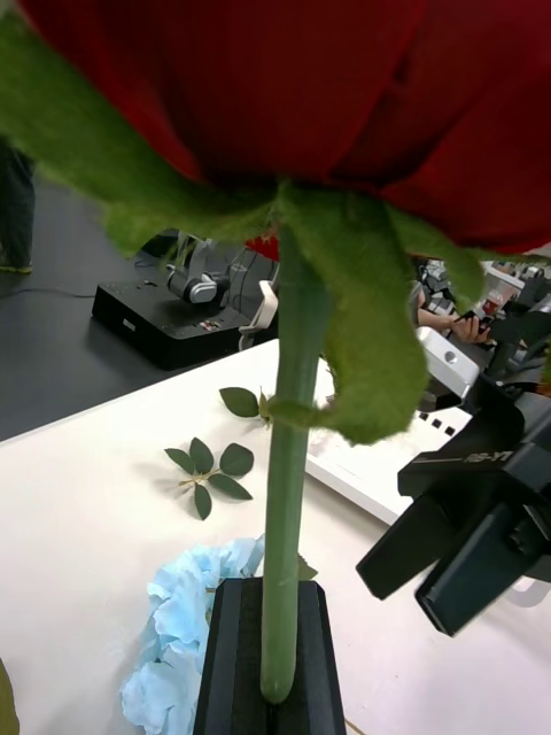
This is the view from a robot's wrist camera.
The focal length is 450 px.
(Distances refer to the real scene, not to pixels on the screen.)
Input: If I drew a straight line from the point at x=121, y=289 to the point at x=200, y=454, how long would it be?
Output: 204.7 centimeters.
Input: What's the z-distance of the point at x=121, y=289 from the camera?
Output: 241.9 centimeters.
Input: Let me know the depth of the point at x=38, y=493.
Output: 44.9 centimeters.
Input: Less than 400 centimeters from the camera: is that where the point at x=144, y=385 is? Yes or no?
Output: Yes.
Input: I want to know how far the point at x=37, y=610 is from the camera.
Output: 35.5 centimeters.
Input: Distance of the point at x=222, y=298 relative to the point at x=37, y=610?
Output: 247.1 centimeters.
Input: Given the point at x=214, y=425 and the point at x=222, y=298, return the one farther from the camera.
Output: The point at x=222, y=298.
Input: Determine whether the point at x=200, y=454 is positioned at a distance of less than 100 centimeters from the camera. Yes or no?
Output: Yes.
